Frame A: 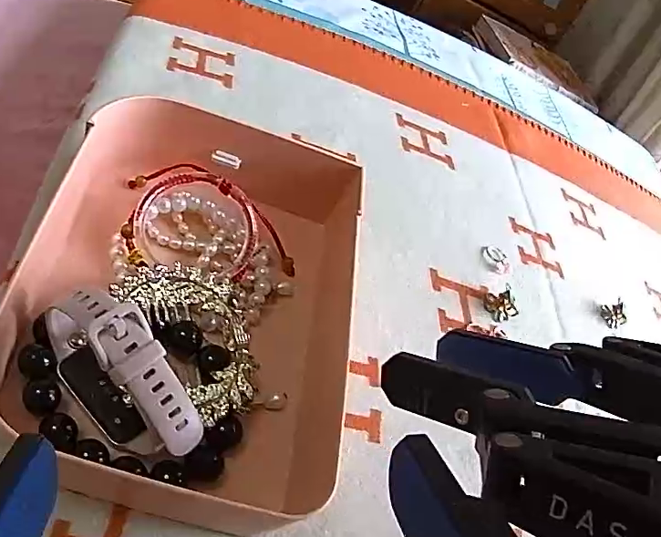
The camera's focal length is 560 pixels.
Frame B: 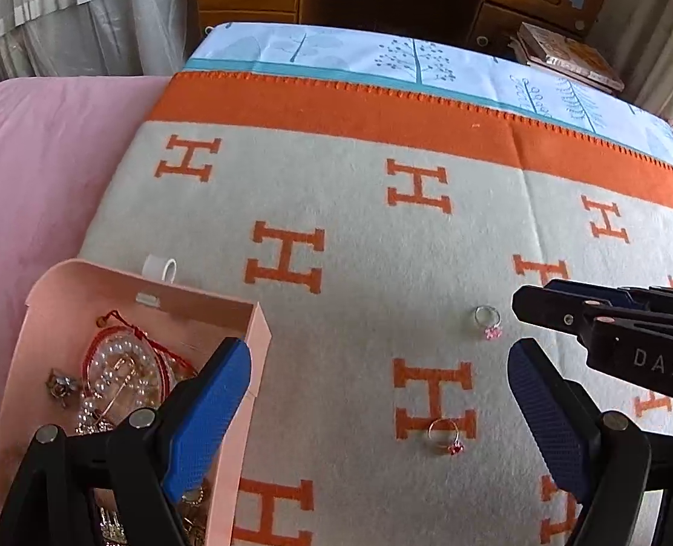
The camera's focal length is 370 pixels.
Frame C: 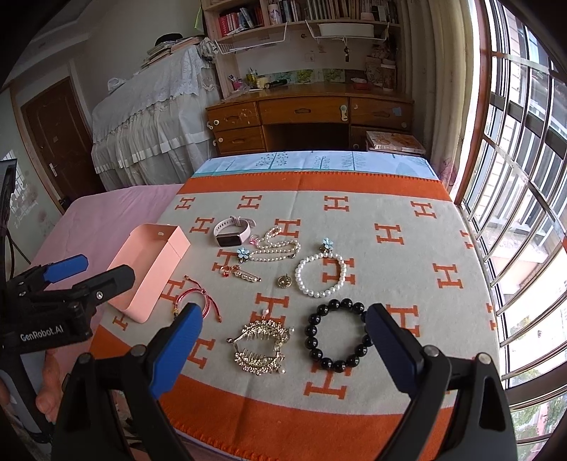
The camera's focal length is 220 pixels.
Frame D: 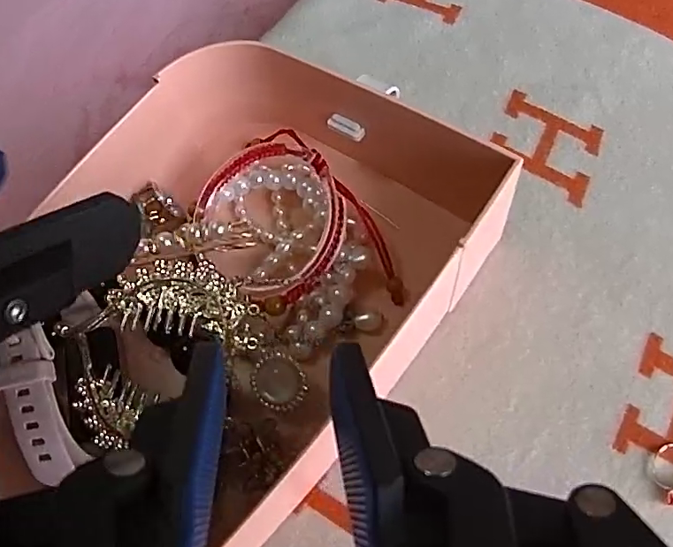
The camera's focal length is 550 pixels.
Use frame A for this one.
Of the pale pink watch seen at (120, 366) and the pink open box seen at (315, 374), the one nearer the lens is the pale pink watch.
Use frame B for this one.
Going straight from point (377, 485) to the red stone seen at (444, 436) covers 4.5 centimetres.
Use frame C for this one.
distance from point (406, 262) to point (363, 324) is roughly 12.0 centimetres
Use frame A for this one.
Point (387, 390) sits 18.8 centimetres from the camera.
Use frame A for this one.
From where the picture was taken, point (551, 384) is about 18.2 centimetres away.
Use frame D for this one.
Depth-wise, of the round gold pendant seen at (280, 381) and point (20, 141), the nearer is the round gold pendant seen at (280, 381).
